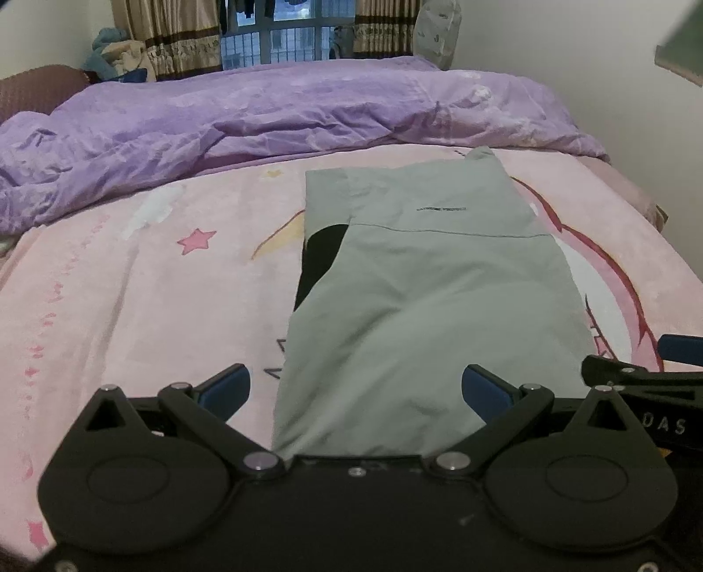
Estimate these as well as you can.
How far is it from pixel (512, 130) over to the crumpled purple quilt located at (264, 115)? (in meters) -> Somewhere around 0.464 metres.
Give the pixel coordinates of the pale grey-green cotton garment. -> (435, 282)
Is pixel (211, 203) more remote from the camera than the pink printed bed blanket located at (110, 286)? -> Yes.
